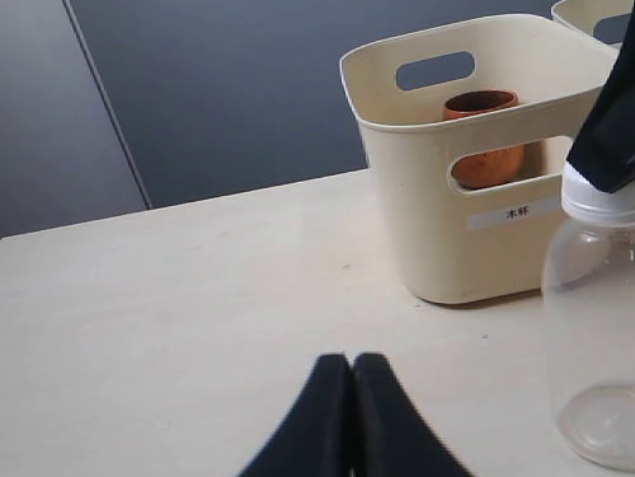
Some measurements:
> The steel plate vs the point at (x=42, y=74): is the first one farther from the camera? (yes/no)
This photo doesn't show any steel plate.
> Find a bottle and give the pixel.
(x=611, y=327)
